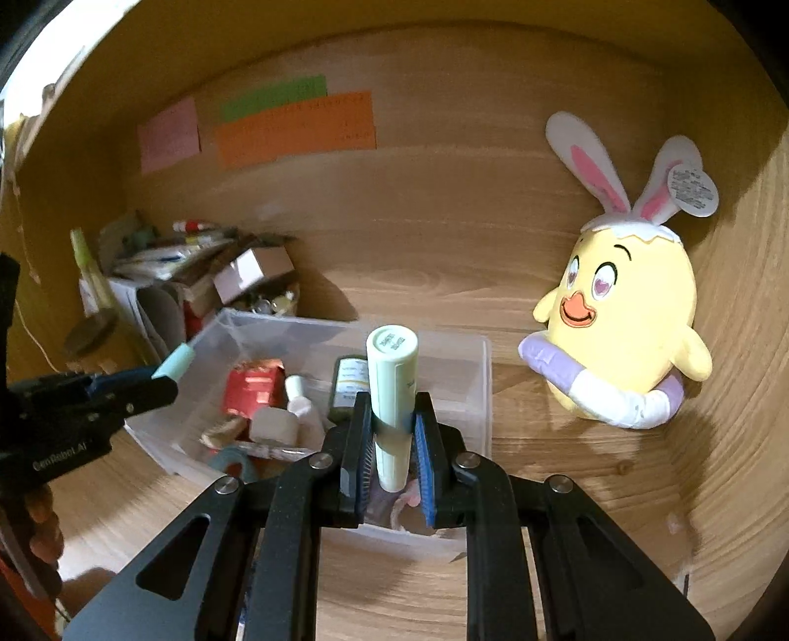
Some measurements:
Operator: If the teal bottle seen at 174,363 were put where the light green tube is and the light green tube where the teal bottle seen at 174,363 is, would the light green tube be moving away from the camera?
Robot: yes
Operator: If the teal bottle seen at 174,363 is tapped gently on its left side as the camera sees it, so it shifts a bit, are the light green tube and the teal bottle seen at 174,363 further apart or closer together afterwards?
Robot: closer together
Operator: If the gripper traveled in a straight line from the camera to each object, which trip would be shorter, the teal bottle seen at 174,363 or the light green tube?
Robot: the light green tube
Operator: From the viewpoint of someone looking back toward the camera, is the teal bottle seen at 174,363 right of the light green tube?
Robot: yes
